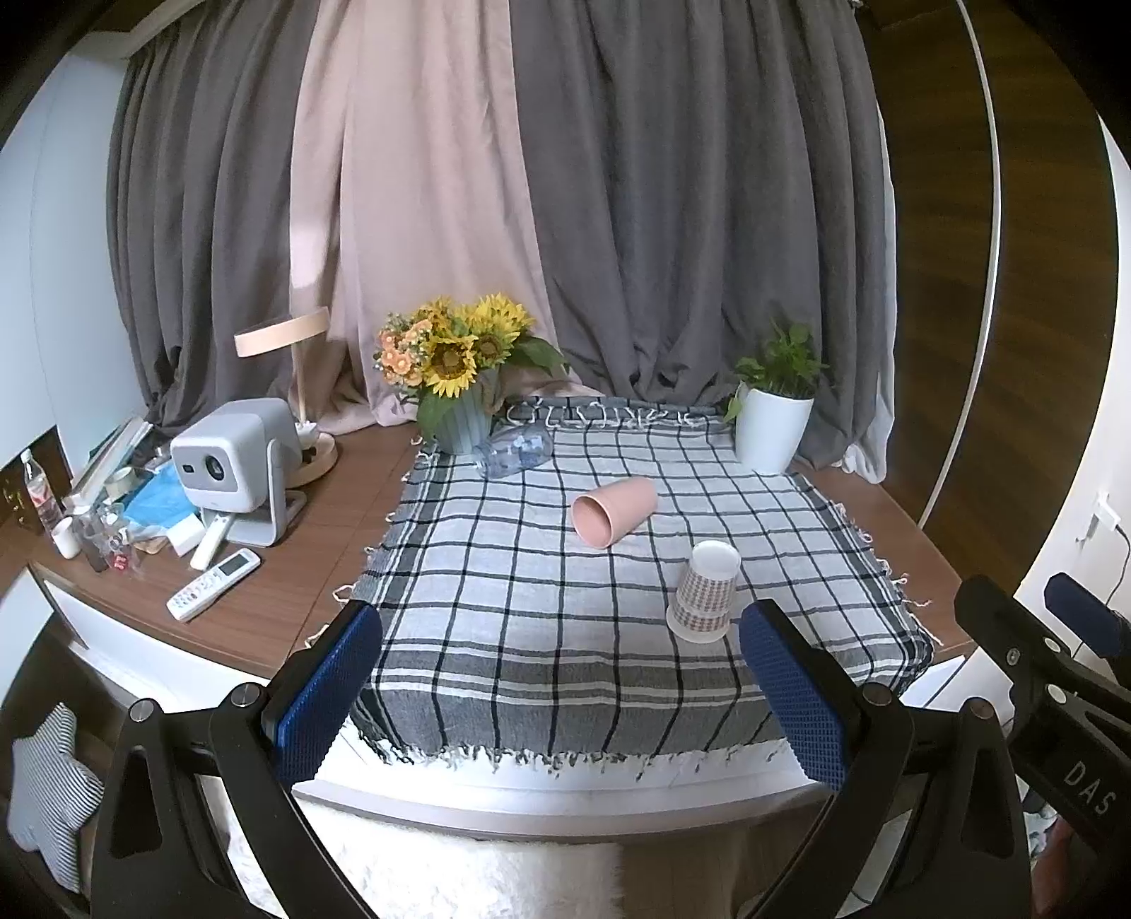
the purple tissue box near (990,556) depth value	Not in the image.
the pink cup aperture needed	0.068 meters.
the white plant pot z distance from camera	0.685 meters.
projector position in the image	(230,460)
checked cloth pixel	(495,601)
